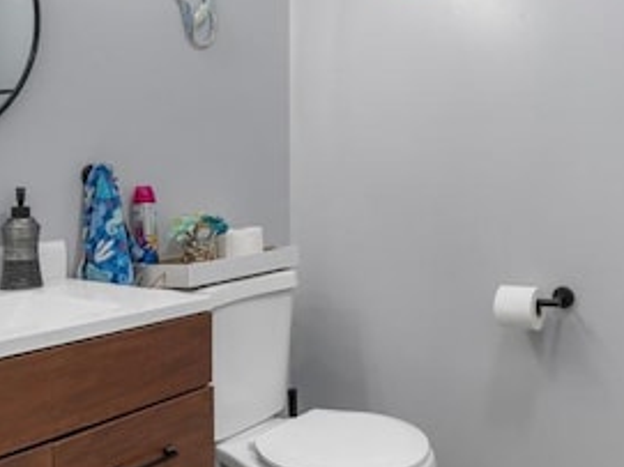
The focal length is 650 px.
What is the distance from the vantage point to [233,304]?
1749 millimetres

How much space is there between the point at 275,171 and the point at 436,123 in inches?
23.6

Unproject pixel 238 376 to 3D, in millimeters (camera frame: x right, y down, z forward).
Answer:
(-170, 357, 1777)

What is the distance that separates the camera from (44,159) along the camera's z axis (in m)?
1.68

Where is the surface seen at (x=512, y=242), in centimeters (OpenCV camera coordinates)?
(56, 3, 176)

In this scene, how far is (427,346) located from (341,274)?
372mm

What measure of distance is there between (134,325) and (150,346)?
0.06m

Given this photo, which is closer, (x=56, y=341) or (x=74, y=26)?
(x=56, y=341)

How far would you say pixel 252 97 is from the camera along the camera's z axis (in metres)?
2.13

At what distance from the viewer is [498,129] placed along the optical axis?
5.76ft

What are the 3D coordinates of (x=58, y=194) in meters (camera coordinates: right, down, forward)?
(-0.58, -0.10, 1.71)

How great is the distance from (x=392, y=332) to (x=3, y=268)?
1041 mm

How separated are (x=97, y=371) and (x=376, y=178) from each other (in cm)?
105

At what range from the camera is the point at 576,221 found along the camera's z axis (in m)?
1.63

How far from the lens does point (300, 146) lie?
2.24 m

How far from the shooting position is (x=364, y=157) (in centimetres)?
207

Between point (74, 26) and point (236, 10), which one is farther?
point (236, 10)

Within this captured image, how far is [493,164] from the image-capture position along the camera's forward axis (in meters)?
1.77

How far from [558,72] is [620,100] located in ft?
0.61

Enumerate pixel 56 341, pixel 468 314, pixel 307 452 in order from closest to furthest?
pixel 56 341 < pixel 307 452 < pixel 468 314

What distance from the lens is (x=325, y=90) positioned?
2152mm

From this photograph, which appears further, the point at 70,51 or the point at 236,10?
the point at 236,10

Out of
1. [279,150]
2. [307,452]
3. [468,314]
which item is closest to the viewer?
[307,452]
